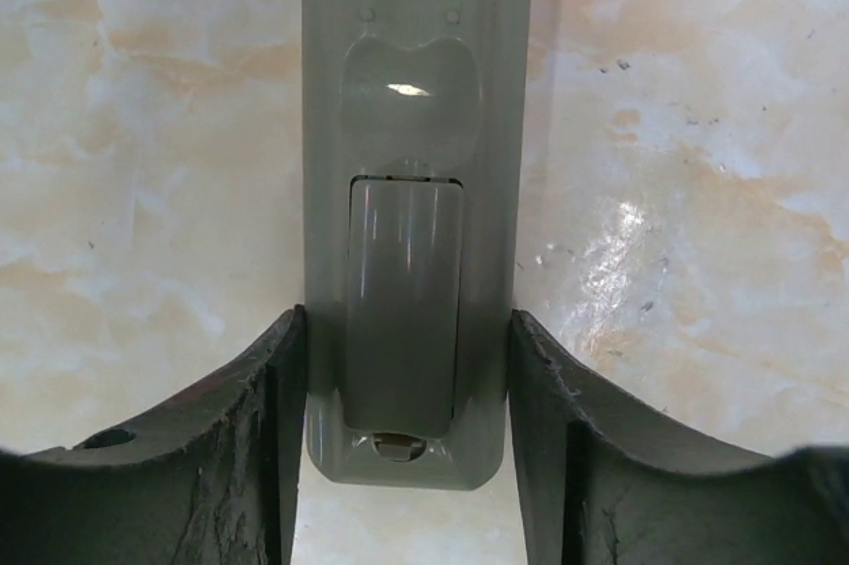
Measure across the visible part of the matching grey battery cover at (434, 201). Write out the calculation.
Real span ≈ 4.8 cm
Endpoints: (304, 201), (516, 201)
Span in the image = 516 - 304 = 212 px
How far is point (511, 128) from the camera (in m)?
0.130
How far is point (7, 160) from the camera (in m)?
0.148
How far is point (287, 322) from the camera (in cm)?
13.1
